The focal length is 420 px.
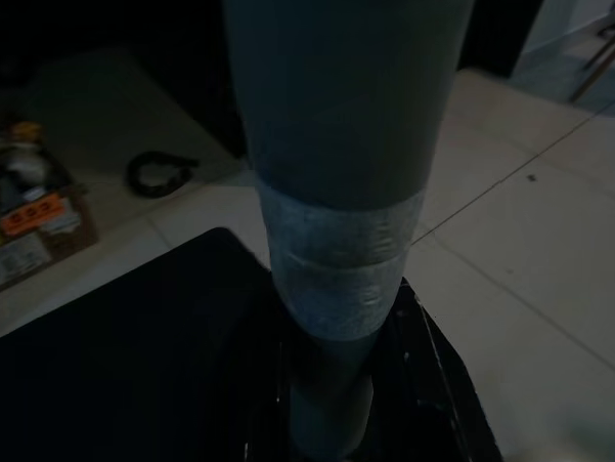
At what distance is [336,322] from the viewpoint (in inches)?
2.57

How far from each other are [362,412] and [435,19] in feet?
0.265

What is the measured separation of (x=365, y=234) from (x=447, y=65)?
25 mm

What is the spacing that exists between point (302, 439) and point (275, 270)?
0.169ft

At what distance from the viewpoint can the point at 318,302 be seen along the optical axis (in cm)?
6.3

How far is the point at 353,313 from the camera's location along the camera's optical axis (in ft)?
0.211

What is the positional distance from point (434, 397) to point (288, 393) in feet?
0.073

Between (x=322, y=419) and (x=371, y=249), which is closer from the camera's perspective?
(x=371, y=249)

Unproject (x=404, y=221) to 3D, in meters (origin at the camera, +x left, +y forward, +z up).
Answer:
(-0.013, 0.057, 0.001)

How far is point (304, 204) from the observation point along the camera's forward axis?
0.176 ft

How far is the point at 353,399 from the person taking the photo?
8.5cm

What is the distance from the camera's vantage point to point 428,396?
61 millimetres

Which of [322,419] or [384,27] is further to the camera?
[322,419]

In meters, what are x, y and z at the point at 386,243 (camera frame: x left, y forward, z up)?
(-0.011, 0.057, -0.002)

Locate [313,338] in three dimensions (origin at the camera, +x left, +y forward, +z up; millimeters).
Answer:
(-1, 69, -18)

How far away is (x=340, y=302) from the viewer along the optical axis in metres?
0.062

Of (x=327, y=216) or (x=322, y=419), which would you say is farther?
(x=322, y=419)

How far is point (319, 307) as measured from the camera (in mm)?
64

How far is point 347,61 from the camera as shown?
1.90 inches
